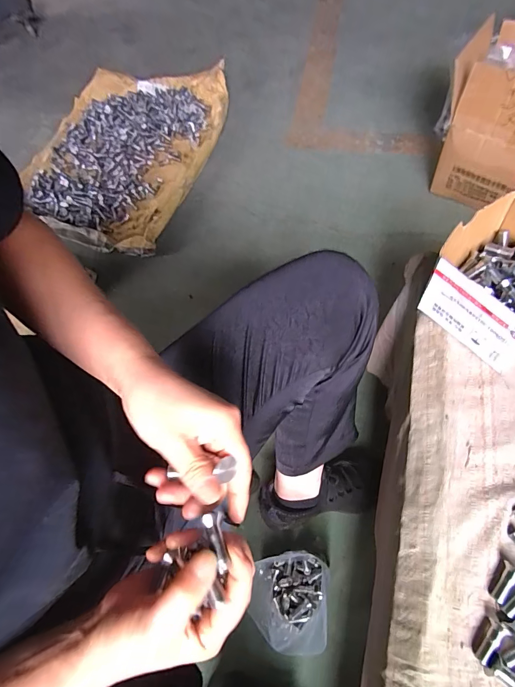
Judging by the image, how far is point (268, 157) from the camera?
1.173 m

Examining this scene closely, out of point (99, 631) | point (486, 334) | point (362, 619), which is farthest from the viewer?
point (362, 619)

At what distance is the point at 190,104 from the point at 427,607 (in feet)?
4.896

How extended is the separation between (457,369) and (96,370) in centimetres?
36.2

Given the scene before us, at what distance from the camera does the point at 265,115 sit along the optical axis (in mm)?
1320

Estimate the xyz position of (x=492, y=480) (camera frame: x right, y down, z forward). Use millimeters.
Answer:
(239, 140, 314)

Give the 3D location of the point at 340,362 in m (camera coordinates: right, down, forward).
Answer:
(0.094, 0.025, 0.382)

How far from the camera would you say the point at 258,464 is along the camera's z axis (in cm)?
65.4

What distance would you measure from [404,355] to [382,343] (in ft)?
0.170

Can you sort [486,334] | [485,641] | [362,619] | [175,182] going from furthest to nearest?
[175,182], [362,619], [486,334], [485,641]

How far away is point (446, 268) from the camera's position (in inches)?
14.16

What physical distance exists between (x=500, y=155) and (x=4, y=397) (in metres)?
1.027

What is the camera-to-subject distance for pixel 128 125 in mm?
1303

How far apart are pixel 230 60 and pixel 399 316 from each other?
1422 millimetres

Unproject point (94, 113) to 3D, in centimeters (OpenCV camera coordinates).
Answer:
(-50.4, -71.8, 139.0)

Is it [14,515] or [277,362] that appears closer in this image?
[14,515]

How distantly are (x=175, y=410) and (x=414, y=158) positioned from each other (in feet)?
3.694

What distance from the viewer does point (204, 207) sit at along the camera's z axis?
3.638 feet

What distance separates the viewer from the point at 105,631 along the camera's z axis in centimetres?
21.0

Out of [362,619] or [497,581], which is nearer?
[497,581]

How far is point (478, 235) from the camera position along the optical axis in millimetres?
422

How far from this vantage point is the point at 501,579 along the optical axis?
26.0 cm
